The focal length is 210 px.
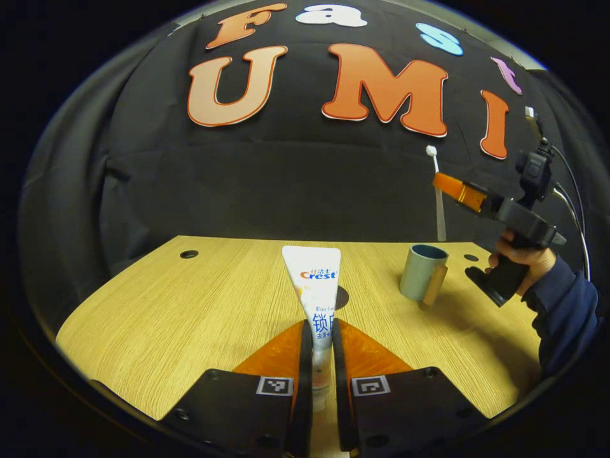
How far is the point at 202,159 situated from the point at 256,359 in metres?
0.614

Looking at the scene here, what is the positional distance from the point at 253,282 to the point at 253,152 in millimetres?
384

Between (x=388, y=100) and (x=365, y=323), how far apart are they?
616 millimetres

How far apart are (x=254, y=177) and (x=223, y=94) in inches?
12.45

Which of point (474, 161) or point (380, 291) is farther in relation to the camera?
point (474, 161)

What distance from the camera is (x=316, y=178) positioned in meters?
0.551

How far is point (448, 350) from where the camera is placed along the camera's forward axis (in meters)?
0.198

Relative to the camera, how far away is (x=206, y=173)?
0.548 meters

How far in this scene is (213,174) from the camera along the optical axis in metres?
0.550

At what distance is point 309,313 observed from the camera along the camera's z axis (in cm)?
12.4

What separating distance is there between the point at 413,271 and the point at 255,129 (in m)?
0.549

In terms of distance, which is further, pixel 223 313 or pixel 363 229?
pixel 363 229

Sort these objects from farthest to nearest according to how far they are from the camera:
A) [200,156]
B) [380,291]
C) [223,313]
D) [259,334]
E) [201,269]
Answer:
1. [200,156]
2. [201,269]
3. [380,291]
4. [223,313]
5. [259,334]

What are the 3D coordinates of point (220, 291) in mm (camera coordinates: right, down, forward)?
(-172, 140, 369)

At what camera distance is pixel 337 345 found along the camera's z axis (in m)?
0.101

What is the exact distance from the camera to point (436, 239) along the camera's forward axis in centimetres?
60.5

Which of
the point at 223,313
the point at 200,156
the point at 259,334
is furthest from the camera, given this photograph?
the point at 200,156

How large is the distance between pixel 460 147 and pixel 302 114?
1.652ft

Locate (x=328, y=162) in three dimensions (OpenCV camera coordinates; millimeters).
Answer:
(62, -207, 529)

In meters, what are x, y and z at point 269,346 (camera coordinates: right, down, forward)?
(-0.022, 0.078, 0.101)

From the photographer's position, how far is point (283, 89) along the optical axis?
43.1 centimetres

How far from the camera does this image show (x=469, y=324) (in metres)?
0.238

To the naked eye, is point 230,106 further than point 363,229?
No
